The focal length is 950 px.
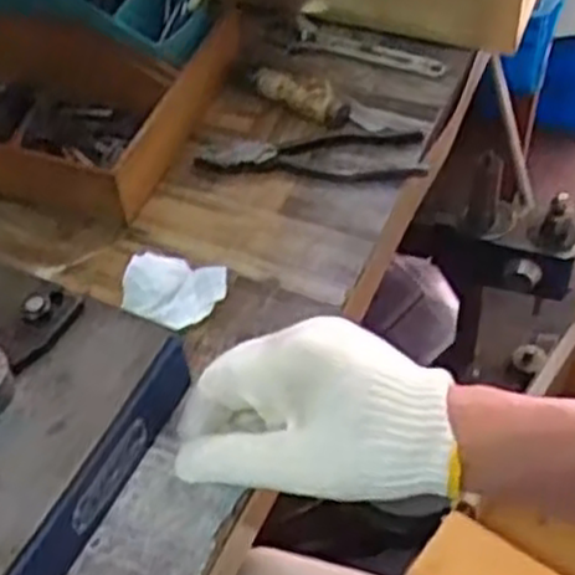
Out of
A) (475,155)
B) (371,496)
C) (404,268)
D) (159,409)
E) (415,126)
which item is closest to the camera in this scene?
(371,496)

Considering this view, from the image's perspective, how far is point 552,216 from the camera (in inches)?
40.69

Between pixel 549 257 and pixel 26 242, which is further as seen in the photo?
pixel 549 257

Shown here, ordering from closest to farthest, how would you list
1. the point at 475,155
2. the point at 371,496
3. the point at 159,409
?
the point at 371,496, the point at 159,409, the point at 475,155

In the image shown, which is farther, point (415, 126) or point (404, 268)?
point (404, 268)

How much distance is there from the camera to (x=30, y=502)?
0.45m

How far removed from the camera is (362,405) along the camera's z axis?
45.3 cm

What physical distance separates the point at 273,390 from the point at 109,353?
0.10 metres

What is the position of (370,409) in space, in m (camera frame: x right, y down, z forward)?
(0.040, 0.058, 0.453)

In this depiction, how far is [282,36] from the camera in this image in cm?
73.1

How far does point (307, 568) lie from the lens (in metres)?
0.61

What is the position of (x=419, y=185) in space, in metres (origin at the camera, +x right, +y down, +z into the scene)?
(0.088, -0.068, 0.633)

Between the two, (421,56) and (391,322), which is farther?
(391,322)

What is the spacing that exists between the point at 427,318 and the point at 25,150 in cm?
80.6

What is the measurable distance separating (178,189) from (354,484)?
27.2 centimetres

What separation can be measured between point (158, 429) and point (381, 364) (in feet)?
0.43

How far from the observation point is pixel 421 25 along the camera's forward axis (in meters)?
0.71

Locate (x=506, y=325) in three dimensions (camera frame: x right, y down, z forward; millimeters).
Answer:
(306, 54, 1325)

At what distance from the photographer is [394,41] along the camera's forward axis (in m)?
0.72

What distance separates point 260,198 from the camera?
2.077 feet

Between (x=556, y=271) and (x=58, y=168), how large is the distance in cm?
66.6

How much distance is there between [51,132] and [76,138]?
0.02m

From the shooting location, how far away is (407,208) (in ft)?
2.02
